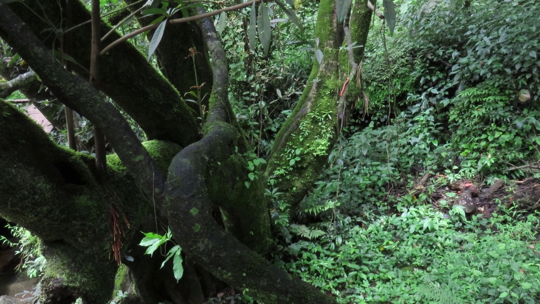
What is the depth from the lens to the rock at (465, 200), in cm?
336.1
